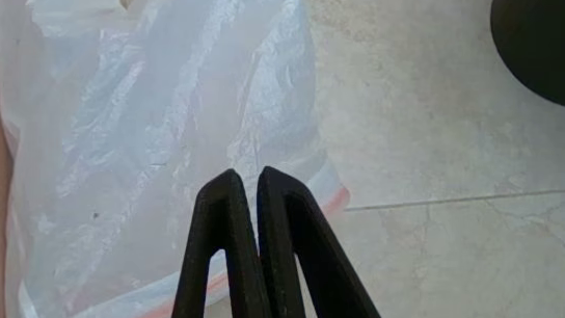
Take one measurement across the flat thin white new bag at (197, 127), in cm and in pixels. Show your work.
True span ≈ 27.5 cm
Opposite edges: (6, 139), (317, 121)
Span in the image = √((317 − 6)² + (139 − 121)²) = 312 px
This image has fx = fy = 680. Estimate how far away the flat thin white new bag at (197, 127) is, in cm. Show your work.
Distance = focal length × true span ÷ span in the image = 680 × 27.5 ÷ 312 = 59.9 cm
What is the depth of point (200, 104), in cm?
58.5
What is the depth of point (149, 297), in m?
0.57
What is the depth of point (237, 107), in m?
0.58
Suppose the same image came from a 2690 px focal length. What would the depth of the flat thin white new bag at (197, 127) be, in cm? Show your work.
Distance = focal length × true span ÷ span in the image = 2690 × 27.5 ÷ 312 = 237.1 cm
